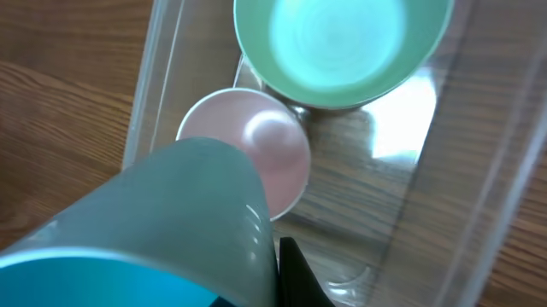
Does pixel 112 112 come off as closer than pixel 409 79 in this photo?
No

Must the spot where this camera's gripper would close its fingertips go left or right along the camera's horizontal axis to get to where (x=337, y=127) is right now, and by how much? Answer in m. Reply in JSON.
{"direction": "right", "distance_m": 0.053}

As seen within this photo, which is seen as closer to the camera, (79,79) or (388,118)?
(388,118)

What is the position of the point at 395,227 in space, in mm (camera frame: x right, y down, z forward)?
(98, 59, 219)

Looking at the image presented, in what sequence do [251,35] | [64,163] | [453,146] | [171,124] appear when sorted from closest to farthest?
[251,35], [453,146], [171,124], [64,163]

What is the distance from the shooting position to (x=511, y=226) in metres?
0.200

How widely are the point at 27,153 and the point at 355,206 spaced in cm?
34.7

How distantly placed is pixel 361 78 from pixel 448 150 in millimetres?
85

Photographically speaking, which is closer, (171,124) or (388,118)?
(388,118)

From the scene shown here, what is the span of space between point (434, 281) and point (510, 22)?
7.74 inches

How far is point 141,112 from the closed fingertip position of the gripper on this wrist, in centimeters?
10.7

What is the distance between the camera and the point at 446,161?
20.6 centimetres

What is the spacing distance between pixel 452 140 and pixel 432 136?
14 mm

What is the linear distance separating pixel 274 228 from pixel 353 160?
0.290ft

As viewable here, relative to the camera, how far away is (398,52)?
7.35 inches

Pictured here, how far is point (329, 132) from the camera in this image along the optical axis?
0.224 meters

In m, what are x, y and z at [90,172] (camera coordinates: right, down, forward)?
(-0.187, 0.021, 0.284)

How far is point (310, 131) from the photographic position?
0.745 feet

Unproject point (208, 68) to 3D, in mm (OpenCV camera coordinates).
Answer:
(-55, -74, 244)

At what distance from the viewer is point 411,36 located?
0.178 meters

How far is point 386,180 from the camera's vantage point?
21.7cm

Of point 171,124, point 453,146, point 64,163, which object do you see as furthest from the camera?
point 64,163

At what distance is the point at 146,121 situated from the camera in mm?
157

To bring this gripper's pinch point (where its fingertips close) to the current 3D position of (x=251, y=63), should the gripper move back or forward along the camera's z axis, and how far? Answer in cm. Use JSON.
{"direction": "forward", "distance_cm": 7.1}

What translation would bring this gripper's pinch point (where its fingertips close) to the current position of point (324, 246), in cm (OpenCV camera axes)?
(4.5, 4.4, 13.8)

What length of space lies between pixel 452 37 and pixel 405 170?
102mm

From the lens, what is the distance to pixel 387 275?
0.223 metres
